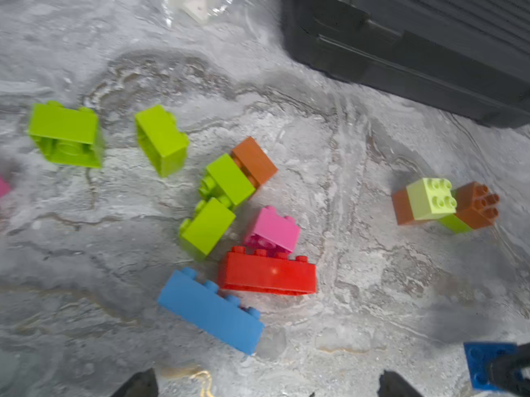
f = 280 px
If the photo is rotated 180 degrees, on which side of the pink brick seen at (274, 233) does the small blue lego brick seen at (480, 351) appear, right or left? left
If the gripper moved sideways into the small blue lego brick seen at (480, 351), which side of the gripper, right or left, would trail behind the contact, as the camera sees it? left
